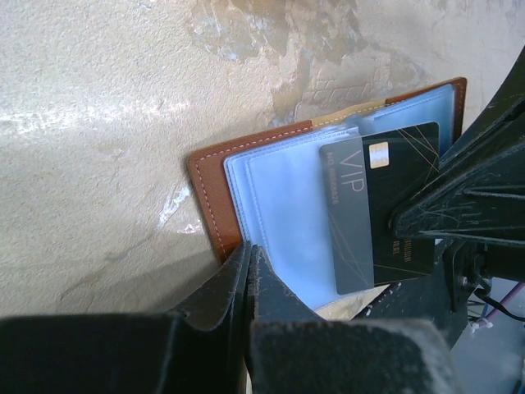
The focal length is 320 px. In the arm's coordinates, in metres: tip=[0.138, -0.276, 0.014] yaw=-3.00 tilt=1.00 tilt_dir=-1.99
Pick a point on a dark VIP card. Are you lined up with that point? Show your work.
Dark VIP card: at (372, 172)
Spot straight below the gripper: (242, 250)
Gap right in the image ≈ 0.042 m
Gap up in the image ≈ 0.036 m
Image right, in the arm's axes = (cos(yaw), sin(yaw)) = (cos(-3.00), sin(-3.00)) = (-0.990, -0.141)
Image up, in the arm's axes = (-sin(yaw), cos(yaw)) = (0.141, -0.990)
Move = gap right * image right + gap up * image up = 0.042 * (-0.990, -0.141) + 0.036 * (0.141, -0.990) = (-0.037, -0.042) m
Target = tip + move = (0.138, -0.276) + (-0.037, -0.042) = (0.101, -0.318) m
Distance to move = sqrt((-0.037)^2 + (-0.042)^2) = 0.056 m
Lined up (within 0.02 m)? 0.056 >= 0.02, so no
